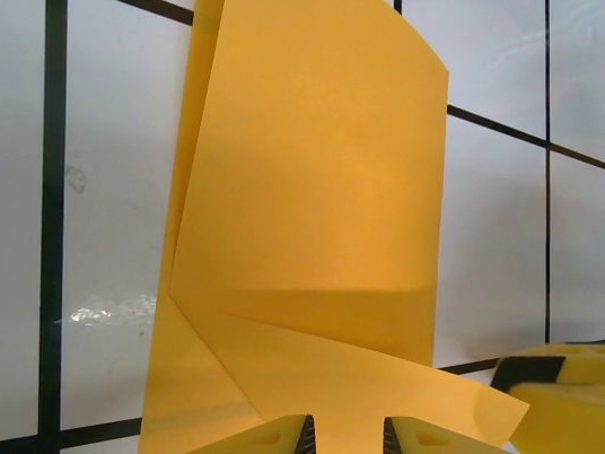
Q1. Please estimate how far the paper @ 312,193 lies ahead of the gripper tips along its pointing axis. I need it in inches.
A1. Looks like 2.4 inches.

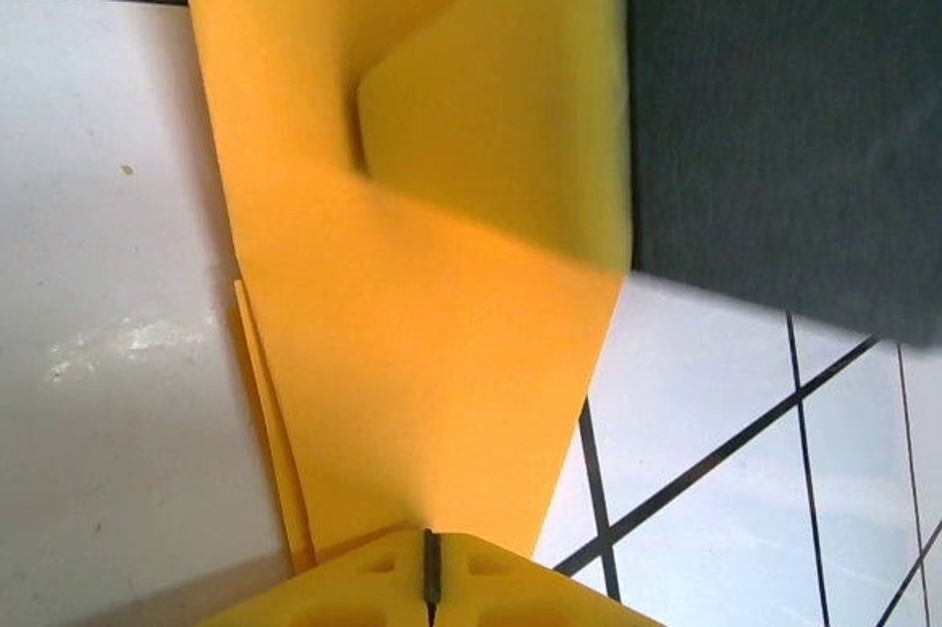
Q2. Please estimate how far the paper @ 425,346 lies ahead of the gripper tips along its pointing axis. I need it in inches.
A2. Looks like 0.7 inches.

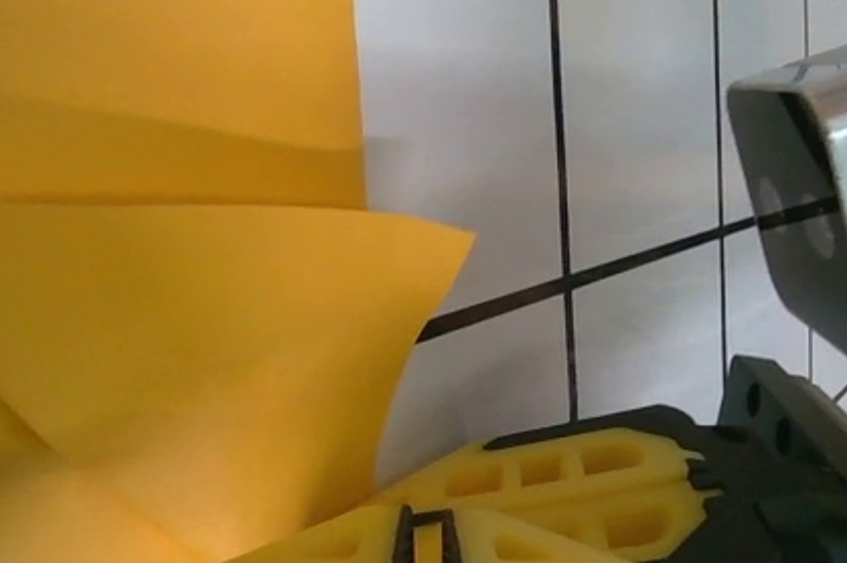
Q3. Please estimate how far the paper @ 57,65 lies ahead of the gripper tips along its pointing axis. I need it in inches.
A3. Looks like 1.3 inches.

